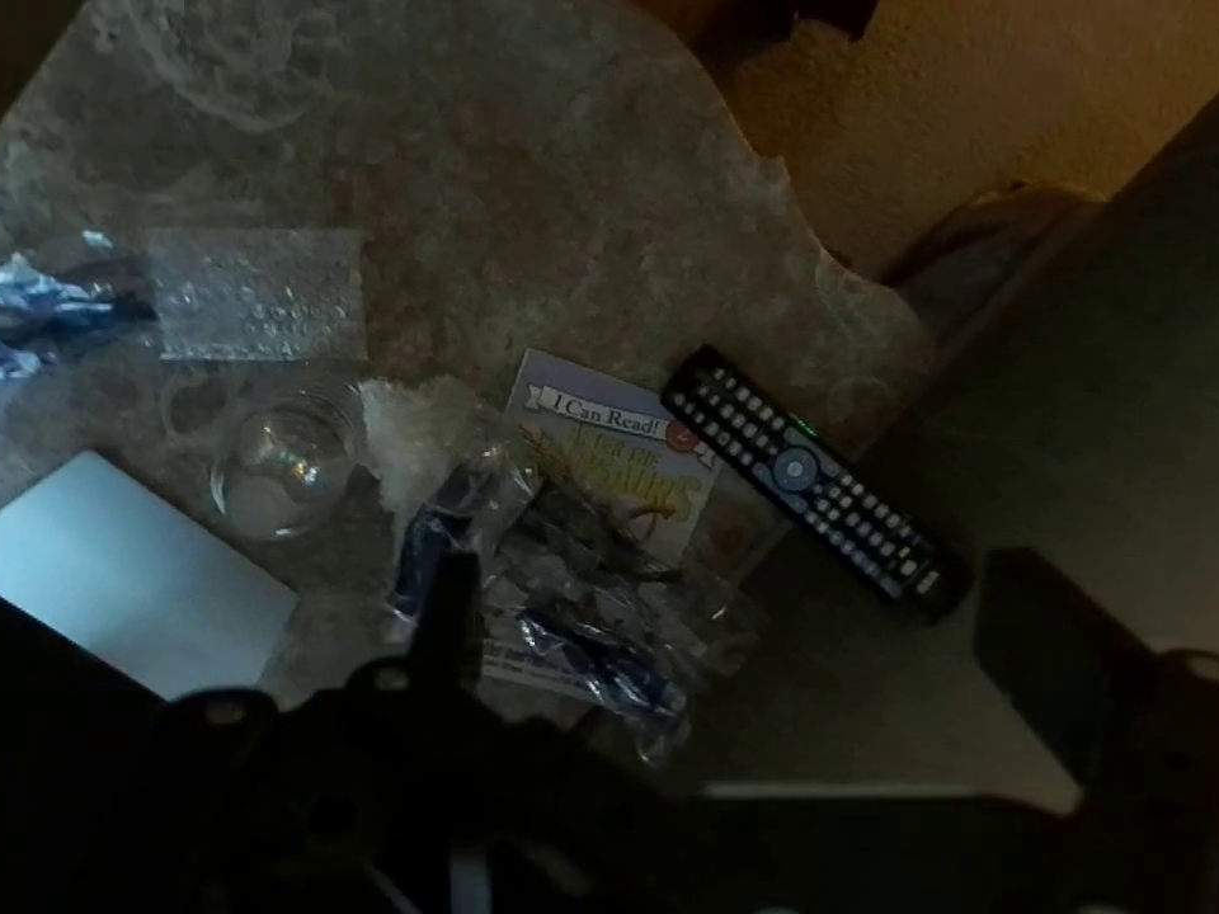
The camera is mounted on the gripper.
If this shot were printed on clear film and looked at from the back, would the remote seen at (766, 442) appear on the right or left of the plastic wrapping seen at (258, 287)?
left
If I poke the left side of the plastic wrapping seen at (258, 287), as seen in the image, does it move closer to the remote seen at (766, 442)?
yes
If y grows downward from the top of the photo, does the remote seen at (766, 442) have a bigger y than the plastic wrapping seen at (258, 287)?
yes
